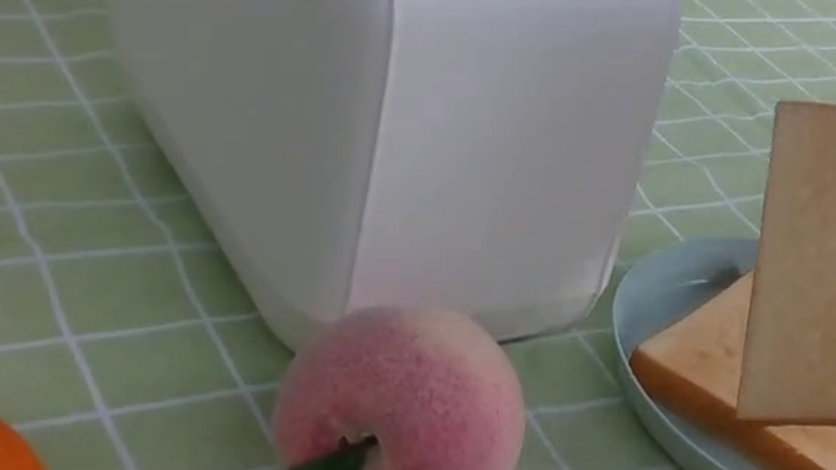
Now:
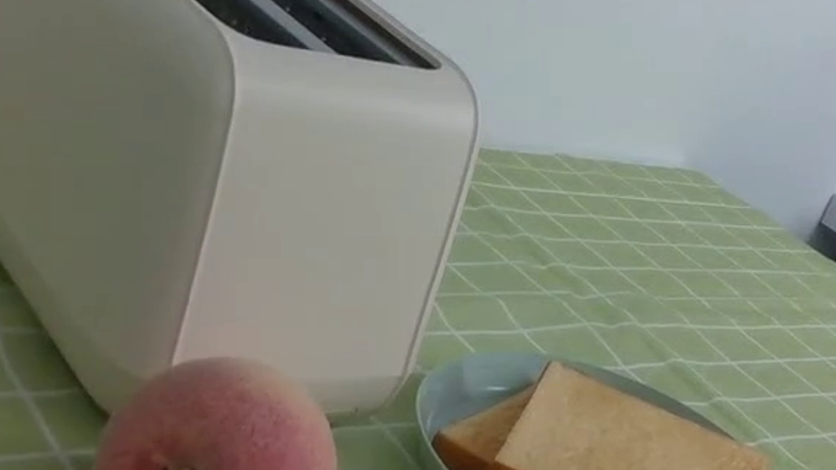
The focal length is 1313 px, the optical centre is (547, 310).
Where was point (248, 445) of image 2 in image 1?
[428, 412]
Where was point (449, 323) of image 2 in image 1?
[649, 200]
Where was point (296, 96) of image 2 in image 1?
[466, 8]
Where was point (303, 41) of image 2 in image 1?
out of view
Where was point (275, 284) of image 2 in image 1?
[454, 212]
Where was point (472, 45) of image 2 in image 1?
out of view
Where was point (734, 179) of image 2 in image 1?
out of view
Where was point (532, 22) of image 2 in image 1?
out of view
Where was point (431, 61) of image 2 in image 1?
out of view
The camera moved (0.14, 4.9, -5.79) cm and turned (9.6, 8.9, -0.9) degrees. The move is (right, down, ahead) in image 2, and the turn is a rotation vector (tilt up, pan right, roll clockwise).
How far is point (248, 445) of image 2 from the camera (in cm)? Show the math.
In image 1: (428, 412)
Lens distortion: small
With the camera's turn undone = (428, 412) rotated by (-9.6, -8.9, 0.9) degrees = (207, 641)
Parallax in y = 641 - 445 = 196 px
Pixels from centre = 641 - 310 = 331 px
Depth = (focal length * move down - pixels from centre * move ahead) / parallax = (1313 * 4.9 - 331 * (-5.79)) / 196 = (6433.7 - (-1916.49)) / 196 = 8350.19 / 196 = 42.6 cm
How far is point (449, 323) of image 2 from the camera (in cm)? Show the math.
In image 1: (649, 200)
Lens distortion: small
With the camera's turn undone = (649, 200) rotated by (-9.6, -8.9, 0.9) degrees = (444, 421)
Parallax in y = 421 - 323 = 98 px
Pixels from centre = 421 - 310 = 111 px
Depth = (focal length * move down - pixels from centre * move ahead) / parallax = (1313 * 4.9 - 111 * (-5.79)) / 98 = (6433.7 - (-642.69)) / 98 = 7076.39 / 98 = 72.2 cm
